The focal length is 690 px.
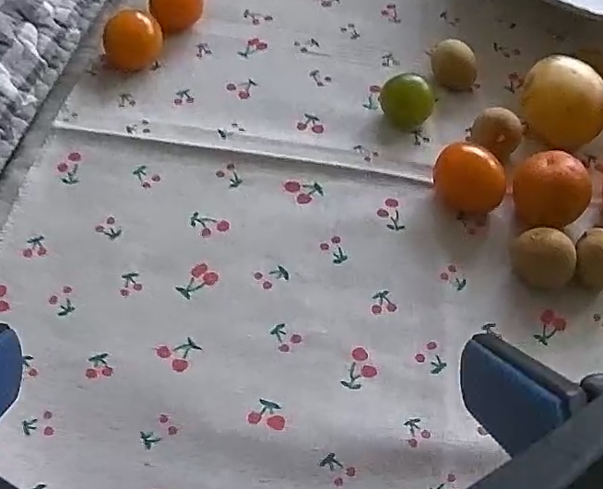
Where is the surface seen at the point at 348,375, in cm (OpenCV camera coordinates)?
(1.9, 5.1, 26.6)

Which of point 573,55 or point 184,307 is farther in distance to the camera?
point 573,55

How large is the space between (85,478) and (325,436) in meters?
0.09

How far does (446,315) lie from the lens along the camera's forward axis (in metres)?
0.28

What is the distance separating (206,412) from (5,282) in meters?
0.10

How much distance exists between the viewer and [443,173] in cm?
30.9

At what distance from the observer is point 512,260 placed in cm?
29.5

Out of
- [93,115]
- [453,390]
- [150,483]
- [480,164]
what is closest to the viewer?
[150,483]

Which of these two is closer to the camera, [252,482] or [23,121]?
[252,482]

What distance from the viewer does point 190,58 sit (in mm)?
369

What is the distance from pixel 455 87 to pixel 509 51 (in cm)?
5.8

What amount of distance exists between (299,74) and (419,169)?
0.09m

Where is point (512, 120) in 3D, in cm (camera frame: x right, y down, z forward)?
(10.5, -5.9, 32.6)

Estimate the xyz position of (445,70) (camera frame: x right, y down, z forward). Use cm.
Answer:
(7.9, -9.3, 35.9)

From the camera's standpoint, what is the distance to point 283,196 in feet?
1.04

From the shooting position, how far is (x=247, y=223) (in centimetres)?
30.7

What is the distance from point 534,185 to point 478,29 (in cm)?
14.5

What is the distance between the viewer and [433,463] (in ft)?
0.81

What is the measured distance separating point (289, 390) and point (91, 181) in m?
0.14

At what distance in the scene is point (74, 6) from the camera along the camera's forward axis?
0.34 metres

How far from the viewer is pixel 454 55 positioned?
356 mm

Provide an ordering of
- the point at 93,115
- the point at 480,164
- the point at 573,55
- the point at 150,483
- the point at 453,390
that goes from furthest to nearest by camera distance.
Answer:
the point at 573,55 → the point at 93,115 → the point at 480,164 → the point at 453,390 → the point at 150,483

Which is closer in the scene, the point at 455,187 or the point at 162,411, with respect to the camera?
the point at 162,411
